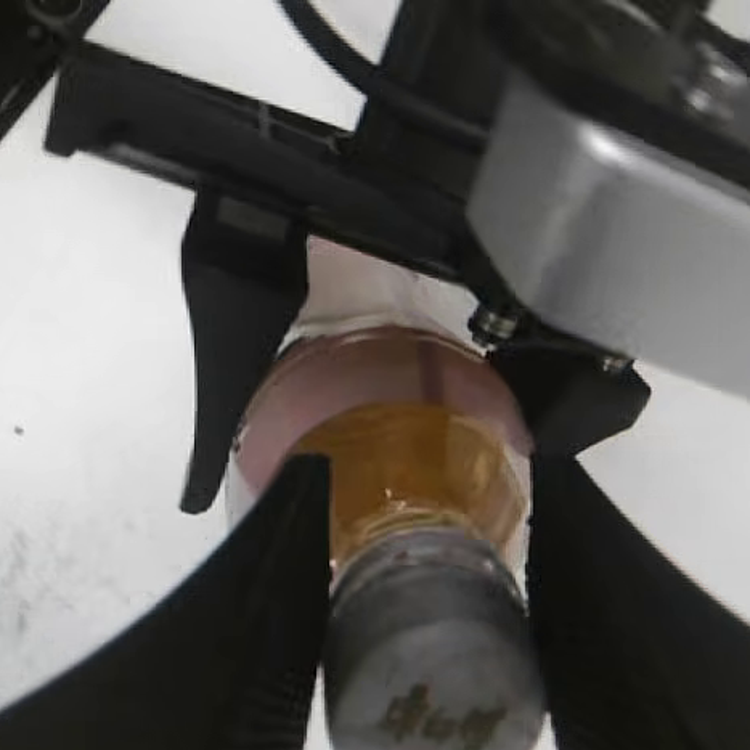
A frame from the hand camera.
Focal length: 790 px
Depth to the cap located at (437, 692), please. Approx. 95 millimetres.
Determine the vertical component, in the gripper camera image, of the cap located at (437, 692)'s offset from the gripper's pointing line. Down by 3 millimetres.
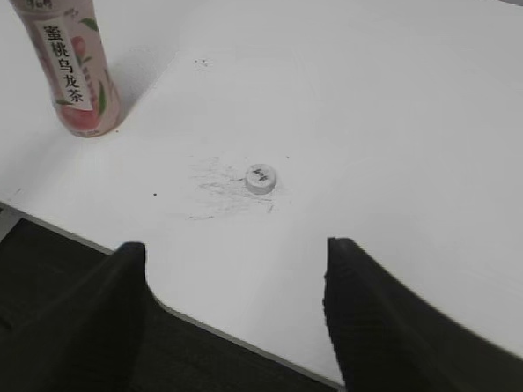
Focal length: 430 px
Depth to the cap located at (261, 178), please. Approx. 411 millimetres.
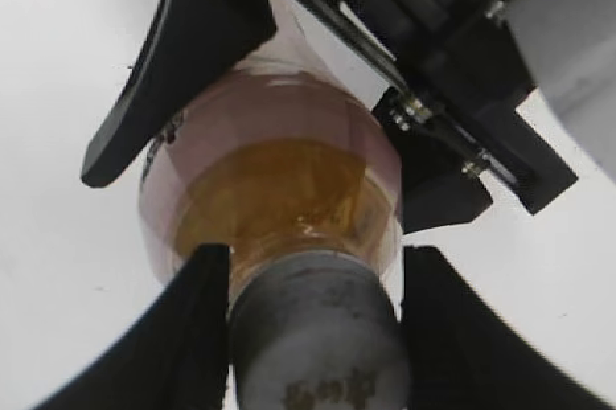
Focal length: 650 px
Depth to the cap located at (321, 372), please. Approx. 94 millimetres.
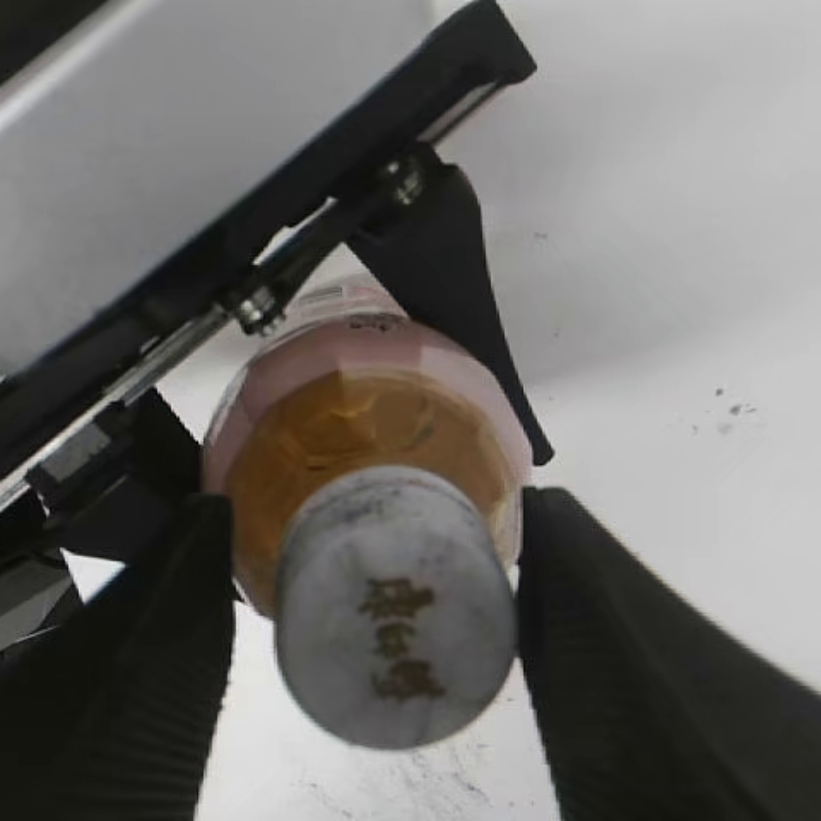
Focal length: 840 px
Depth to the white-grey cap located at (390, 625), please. Approx. 95 millimetres.
